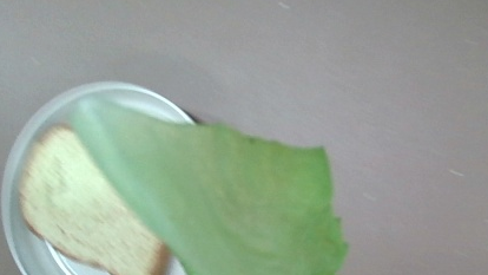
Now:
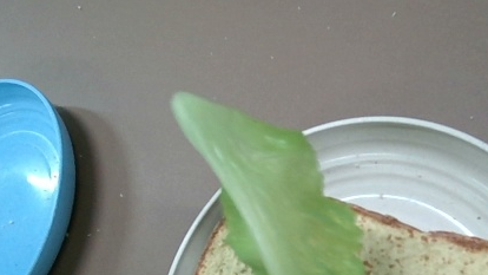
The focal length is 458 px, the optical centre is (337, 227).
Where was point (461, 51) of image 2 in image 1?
[180, 38]
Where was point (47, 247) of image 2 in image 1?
out of view
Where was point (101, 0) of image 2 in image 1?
out of view
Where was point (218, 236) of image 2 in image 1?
[36, 152]
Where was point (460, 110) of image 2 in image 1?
[178, 78]
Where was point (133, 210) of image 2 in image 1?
out of view
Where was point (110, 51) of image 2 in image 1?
out of view
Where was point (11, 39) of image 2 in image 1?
out of view
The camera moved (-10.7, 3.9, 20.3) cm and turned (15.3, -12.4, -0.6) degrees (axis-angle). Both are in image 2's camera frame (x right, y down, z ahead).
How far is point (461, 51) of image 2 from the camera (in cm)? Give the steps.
In image 1: (180, 38)
Lens distortion: small
Without the rotation = (180, 38) rotated by (-15.3, 12.4, 0.6) degrees = (293, 174)
Shift in x = 293 - 461 = -168 px
Pixels from centre = 293 - 337 = -44 px
Depth = (focal length × move right - pixels from centre × move ahead) / shift = (458 × (-10.7) - (-44) × 20.3) / (-168) = (-4900.6 - (-893.2)) / (-168) = -4007.4 / (-168) = 23.9 cm
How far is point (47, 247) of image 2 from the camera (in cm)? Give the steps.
In image 1: out of view, so can't triangulate
Estimated depth ≈ 28.2 cm
